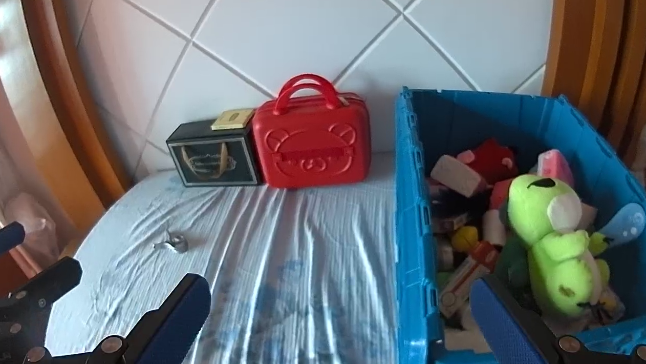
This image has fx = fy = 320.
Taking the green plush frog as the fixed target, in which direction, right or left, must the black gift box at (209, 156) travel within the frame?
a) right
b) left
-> a)
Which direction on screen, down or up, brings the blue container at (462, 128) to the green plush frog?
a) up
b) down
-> b)
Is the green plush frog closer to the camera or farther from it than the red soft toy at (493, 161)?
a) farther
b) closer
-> b)
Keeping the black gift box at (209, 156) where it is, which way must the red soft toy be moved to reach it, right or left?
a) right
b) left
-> b)
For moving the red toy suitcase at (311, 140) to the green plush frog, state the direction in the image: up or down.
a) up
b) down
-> b)
